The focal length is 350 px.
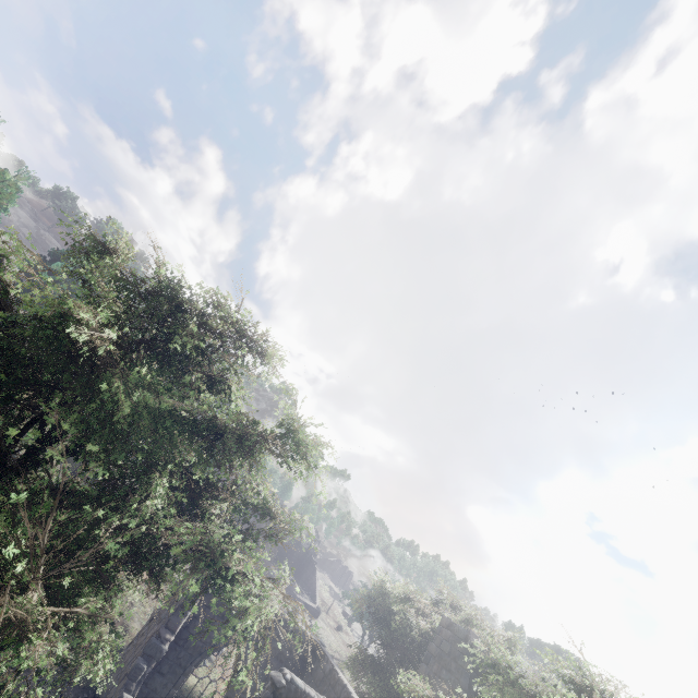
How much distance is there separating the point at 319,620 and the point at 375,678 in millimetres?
29569

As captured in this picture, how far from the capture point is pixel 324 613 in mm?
47344

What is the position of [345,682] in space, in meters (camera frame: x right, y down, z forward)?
(-0.12, 10.68, 11.19)

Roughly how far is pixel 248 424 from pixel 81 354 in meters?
2.22

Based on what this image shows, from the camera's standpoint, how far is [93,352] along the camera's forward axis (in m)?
4.16

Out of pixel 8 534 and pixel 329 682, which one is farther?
pixel 329 682

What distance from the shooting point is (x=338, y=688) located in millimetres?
11109

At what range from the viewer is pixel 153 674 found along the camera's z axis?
36.6 ft

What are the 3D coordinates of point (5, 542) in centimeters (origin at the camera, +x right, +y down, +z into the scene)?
(-266, 150, 271)

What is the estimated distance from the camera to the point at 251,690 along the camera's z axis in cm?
1213

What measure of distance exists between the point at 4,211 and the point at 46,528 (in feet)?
94.7

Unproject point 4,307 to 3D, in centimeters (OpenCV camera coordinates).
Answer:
(-493, -60, 500)

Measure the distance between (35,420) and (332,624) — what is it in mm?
52900

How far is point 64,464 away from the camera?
2.86 m

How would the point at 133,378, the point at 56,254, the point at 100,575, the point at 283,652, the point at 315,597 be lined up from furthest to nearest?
1. the point at 315,597
2. the point at 56,254
3. the point at 283,652
4. the point at 100,575
5. the point at 133,378

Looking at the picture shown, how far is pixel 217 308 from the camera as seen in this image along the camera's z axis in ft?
18.2

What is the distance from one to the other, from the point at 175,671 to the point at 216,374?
12.2 metres

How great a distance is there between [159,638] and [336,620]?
4773cm

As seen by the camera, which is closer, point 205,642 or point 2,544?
point 2,544

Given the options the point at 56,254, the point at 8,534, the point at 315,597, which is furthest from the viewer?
the point at 315,597

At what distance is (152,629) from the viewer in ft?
35.1

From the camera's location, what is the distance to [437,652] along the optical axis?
15078 millimetres

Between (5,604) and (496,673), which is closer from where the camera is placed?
(5,604)
